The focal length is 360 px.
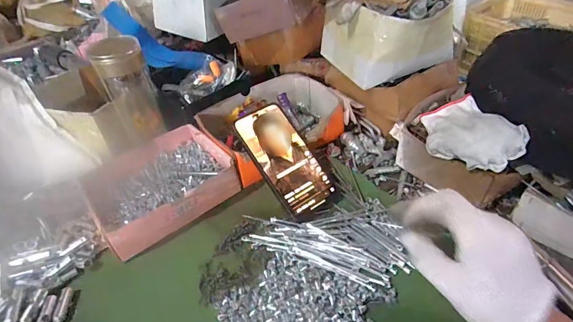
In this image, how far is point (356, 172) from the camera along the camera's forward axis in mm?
501

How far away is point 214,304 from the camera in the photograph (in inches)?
14.87

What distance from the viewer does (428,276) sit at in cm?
27.3

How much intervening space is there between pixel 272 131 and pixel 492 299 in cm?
31.8

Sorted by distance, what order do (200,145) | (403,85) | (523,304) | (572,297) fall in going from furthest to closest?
(200,145) > (403,85) > (572,297) > (523,304)

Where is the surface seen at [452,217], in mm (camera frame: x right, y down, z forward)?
(123, 42, 264)

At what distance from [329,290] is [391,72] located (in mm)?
272

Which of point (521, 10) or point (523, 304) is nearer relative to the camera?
point (523, 304)

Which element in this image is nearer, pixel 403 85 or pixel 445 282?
pixel 445 282

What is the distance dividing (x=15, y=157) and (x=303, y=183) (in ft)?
1.47

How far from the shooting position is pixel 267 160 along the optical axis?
0.46 m

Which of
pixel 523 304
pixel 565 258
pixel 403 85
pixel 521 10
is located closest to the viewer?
pixel 523 304

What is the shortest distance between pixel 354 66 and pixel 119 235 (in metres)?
0.36

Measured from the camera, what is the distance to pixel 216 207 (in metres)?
0.48

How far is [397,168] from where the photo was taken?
0.50m

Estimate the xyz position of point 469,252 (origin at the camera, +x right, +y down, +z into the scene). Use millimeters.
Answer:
(132, 66, 257)

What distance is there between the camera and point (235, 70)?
58.3 centimetres

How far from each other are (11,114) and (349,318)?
21.75 inches

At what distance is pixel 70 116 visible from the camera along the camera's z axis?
0.52 meters

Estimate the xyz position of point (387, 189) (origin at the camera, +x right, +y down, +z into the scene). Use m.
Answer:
(0.134, 0.038, 0.476)

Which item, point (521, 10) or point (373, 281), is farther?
point (521, 10)

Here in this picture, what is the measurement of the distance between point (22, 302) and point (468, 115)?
1.776ft

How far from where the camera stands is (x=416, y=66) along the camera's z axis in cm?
46.1
